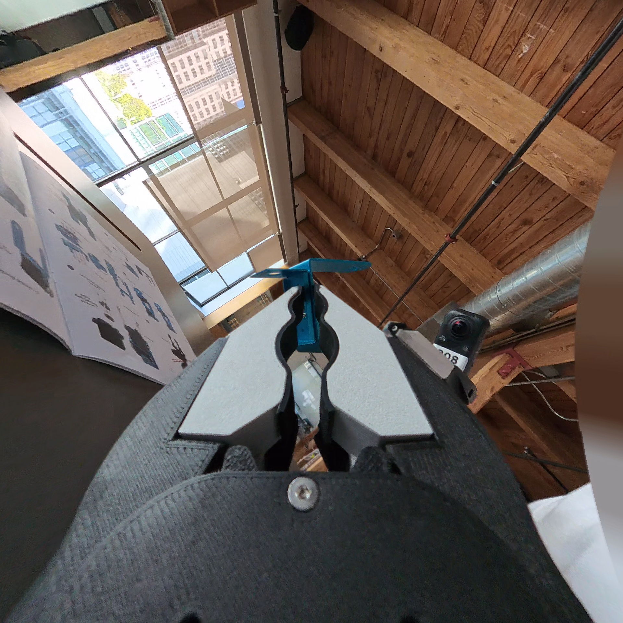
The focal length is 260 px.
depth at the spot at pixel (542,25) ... 1.51 m
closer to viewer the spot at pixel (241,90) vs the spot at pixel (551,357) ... the spot at pixel (551,357)
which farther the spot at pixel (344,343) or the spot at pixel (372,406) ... the spot at pixel (344,343)
